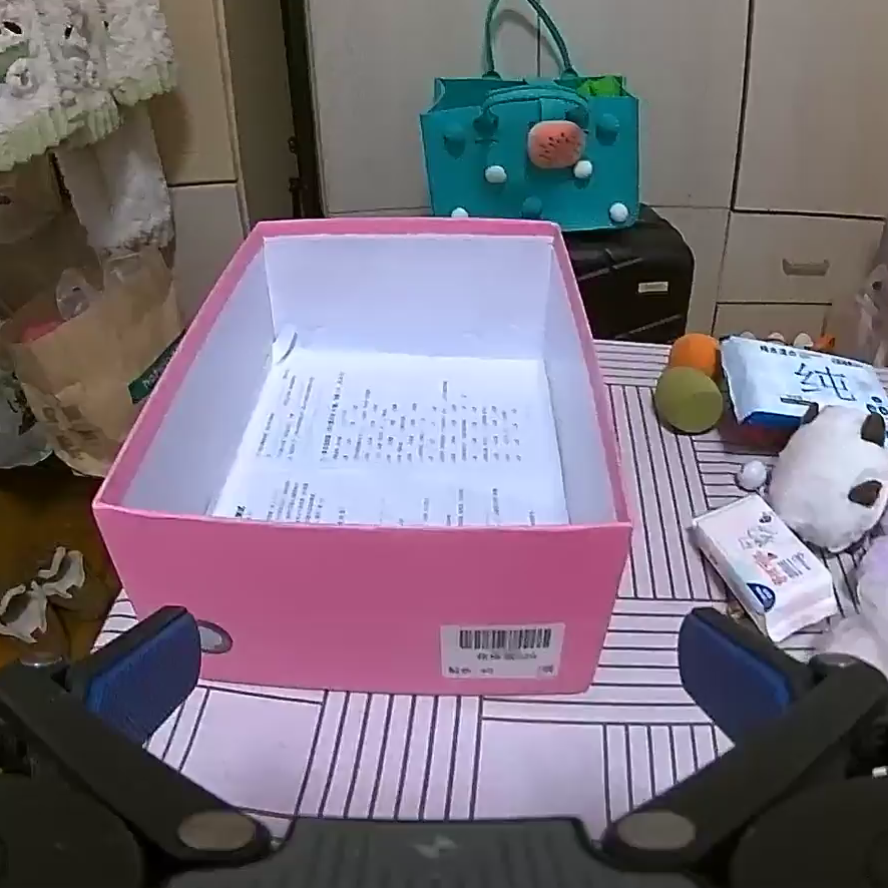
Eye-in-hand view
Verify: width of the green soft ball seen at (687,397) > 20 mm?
yes

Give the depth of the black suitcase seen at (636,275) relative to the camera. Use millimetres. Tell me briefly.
About 1023 mm from the camera.

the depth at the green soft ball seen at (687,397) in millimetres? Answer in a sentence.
The green soft ball seen at (687,397) sits about 457 mm away.

